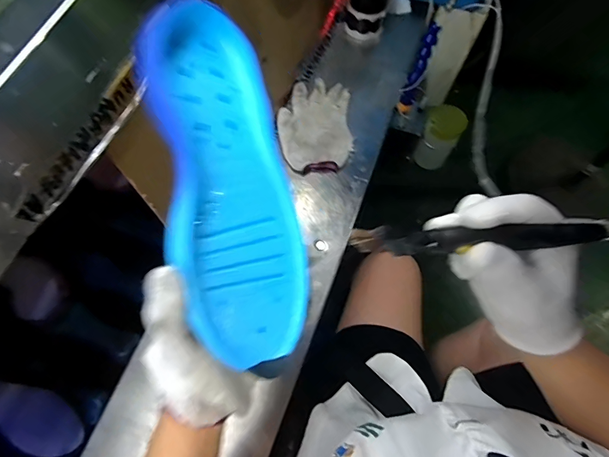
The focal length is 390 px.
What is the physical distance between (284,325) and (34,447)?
0.527 m

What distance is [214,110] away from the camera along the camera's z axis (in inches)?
10.93

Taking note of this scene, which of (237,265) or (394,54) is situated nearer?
(237,265)

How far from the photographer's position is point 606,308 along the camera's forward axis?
1145 millimetres

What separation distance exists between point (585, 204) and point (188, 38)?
1.289 meters

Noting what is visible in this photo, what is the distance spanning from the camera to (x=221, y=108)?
11.06 inches

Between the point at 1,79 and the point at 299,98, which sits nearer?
the point at 1,79

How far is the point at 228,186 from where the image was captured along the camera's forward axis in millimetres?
271

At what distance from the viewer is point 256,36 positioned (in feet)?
1.743

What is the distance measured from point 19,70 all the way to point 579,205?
1384 millimetres

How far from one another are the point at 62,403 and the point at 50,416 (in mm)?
22

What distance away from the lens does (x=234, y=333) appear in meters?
0.251

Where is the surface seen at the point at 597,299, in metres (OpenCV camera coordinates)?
(0.825, 0.200, 1.157)

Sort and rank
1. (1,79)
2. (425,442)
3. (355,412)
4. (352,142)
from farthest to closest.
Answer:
1. (352,142)
2. (355,412)
3. (425,442)
4. (1,79)

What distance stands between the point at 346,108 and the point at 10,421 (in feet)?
2.425

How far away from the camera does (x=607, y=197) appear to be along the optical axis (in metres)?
1.163

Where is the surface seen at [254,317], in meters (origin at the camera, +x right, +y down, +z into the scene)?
(-0.035, 0.061, 0.263)

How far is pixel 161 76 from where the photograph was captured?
25.8 cm

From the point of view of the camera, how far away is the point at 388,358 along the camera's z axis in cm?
48.5

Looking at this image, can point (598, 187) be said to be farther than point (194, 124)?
Yes

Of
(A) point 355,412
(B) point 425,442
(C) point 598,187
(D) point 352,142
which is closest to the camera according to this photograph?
(B) point 425,442

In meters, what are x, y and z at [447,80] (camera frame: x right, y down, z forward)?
(0.330, -0.344, 0.925)

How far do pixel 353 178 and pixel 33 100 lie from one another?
511 mm
